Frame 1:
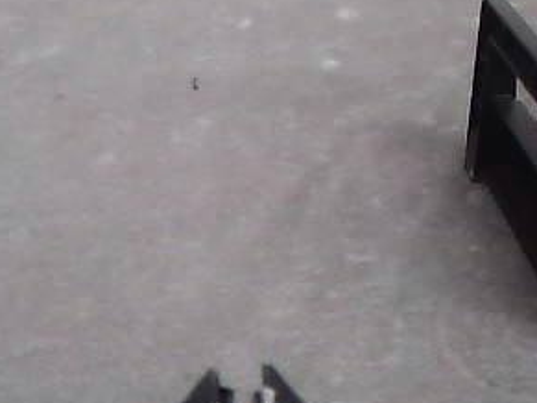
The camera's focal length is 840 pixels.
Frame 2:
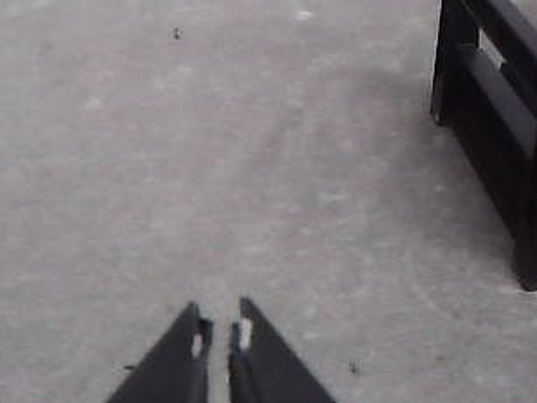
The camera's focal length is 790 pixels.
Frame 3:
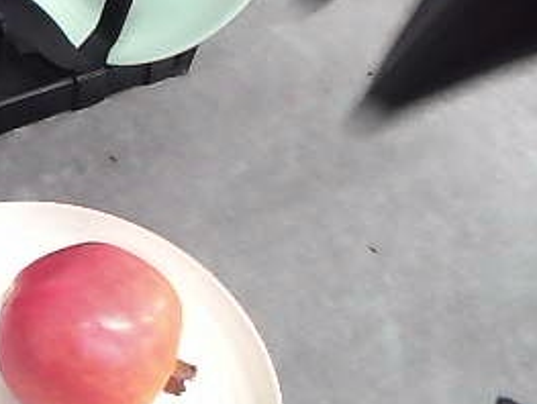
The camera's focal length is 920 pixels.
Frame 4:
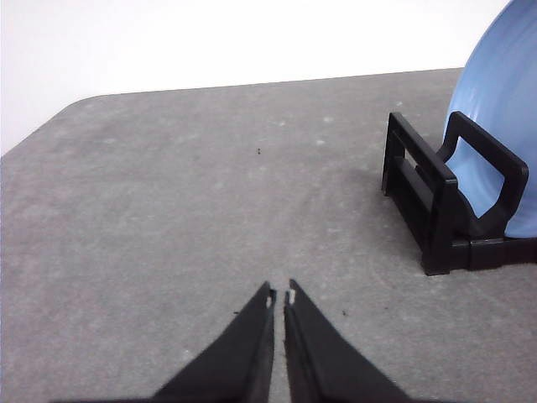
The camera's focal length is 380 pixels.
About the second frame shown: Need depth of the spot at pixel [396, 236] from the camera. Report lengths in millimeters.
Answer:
309 mm
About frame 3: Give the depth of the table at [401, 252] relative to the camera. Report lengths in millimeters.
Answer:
587 mm
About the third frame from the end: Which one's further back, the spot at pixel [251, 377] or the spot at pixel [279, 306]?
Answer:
the spot at pixel [279, 306]
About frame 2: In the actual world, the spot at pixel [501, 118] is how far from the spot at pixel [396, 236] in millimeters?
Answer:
59 mm
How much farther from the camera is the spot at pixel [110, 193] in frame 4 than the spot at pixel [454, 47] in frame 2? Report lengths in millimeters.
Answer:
60 mm
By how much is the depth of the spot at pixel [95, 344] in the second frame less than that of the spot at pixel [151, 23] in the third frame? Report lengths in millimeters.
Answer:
294 mm
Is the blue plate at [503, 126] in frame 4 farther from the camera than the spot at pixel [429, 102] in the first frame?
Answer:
no
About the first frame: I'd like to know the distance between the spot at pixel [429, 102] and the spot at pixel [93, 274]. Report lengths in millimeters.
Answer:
197 mm
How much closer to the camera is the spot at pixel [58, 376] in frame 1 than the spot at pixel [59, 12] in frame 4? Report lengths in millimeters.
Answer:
347 mm
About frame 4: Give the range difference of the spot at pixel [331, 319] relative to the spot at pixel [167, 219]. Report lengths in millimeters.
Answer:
-107 mm
